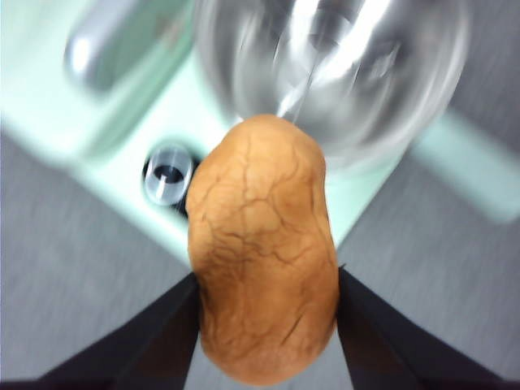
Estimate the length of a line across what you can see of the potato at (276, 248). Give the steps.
True size ≈ 4.3 cm
Edges: (190, 259), (332, 241)
Apparent size = √((332 - 190)² + (259 - 241)²) = 143 px
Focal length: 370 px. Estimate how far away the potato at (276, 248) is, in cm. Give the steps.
Depth = focal length × true size / apparent size = 370 × 4.3 / 143 = 11.1 cm
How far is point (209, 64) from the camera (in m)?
0.210
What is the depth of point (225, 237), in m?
0.108
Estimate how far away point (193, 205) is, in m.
0.113
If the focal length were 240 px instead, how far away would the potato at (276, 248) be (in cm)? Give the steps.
Depth = focal length × true size / apparent size = 240 × 4.3 / 143 = 7.2 cm
